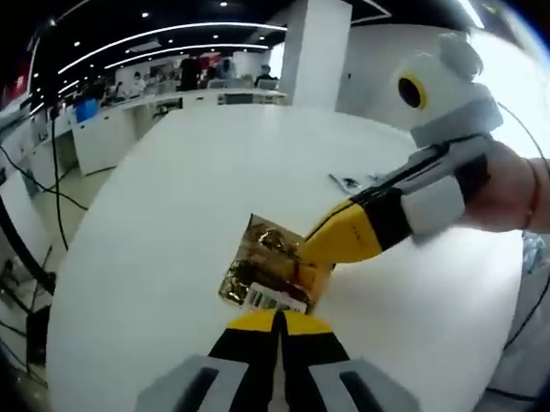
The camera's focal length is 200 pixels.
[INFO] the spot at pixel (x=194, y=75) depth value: 3.265 m
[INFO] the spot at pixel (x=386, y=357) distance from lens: 0.089 m
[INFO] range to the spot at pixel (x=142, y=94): 3.619 m
